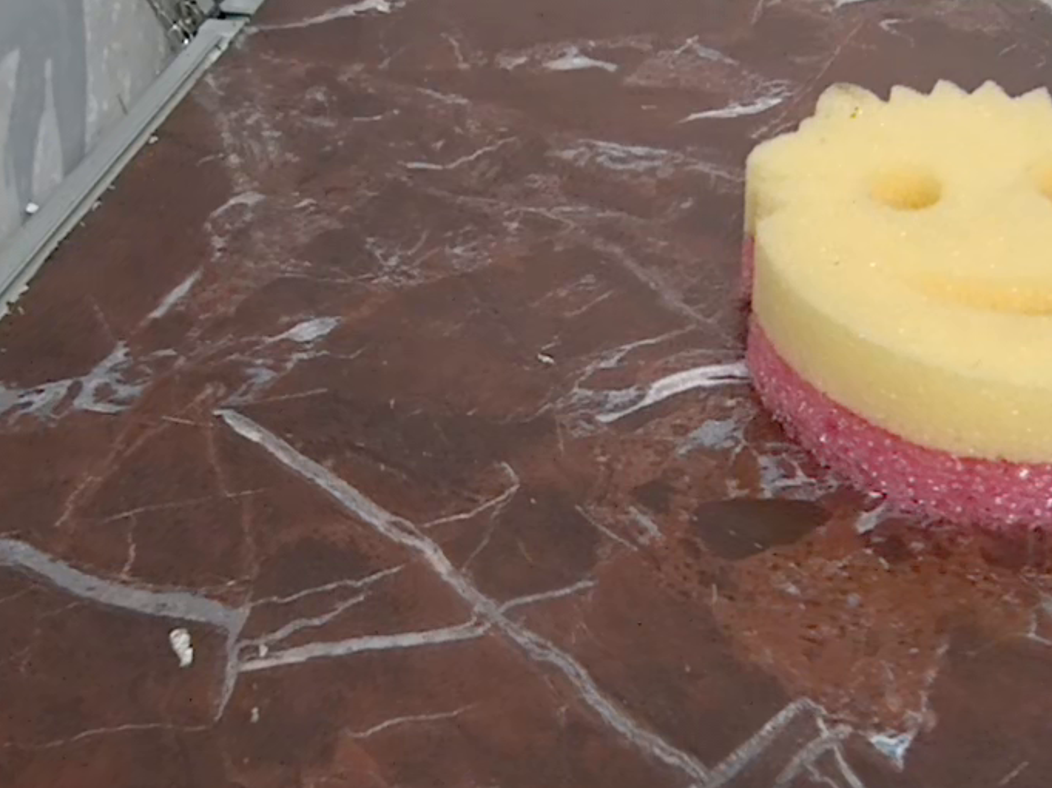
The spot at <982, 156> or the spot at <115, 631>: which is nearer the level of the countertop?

It's the spot at <115, 631>.

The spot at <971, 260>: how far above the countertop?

It's 3.9 cm up.

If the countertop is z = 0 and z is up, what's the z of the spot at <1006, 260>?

Its height is 3.9 cm.

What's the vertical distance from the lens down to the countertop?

The camera is at 17.5 cm.

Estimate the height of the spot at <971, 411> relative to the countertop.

Its height is 2.9 cm.

